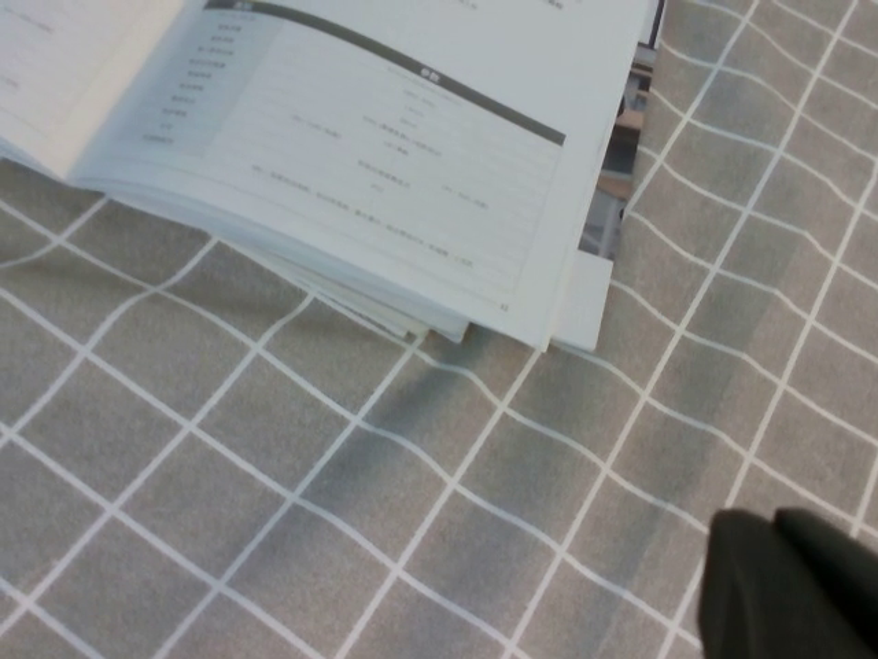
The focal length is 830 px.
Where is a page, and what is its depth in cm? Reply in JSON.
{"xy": [72, 54], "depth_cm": 35.2}
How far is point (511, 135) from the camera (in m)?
0.373
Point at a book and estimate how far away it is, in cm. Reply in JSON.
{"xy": [398, 151], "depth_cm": 35.3}
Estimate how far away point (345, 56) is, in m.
0.367
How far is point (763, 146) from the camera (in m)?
0.415
